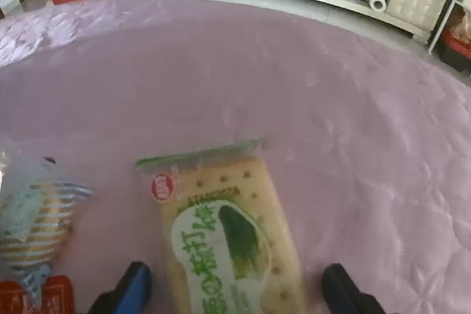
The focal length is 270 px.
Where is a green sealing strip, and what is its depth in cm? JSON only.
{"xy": [253, 143], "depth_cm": 14.6}
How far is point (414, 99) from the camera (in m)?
0.168
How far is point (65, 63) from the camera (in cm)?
19.1
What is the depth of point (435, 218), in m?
0.126
